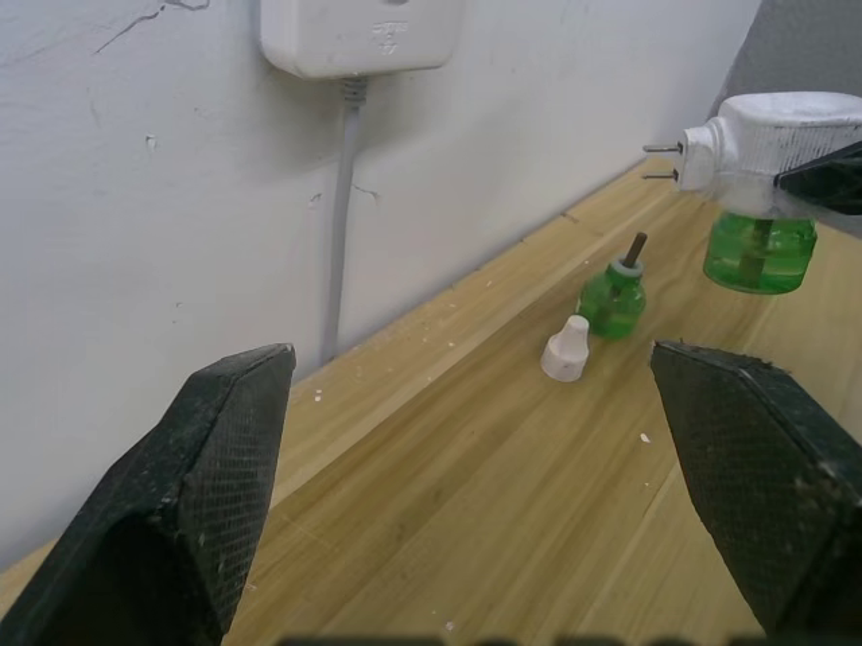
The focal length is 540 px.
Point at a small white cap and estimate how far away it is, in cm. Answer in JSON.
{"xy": [563, 360], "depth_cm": 33.4}
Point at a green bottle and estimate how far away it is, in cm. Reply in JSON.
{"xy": [758, 256], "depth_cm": 24.4}
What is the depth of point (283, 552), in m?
0.240
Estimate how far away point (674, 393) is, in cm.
9.3
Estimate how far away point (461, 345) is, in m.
0.357
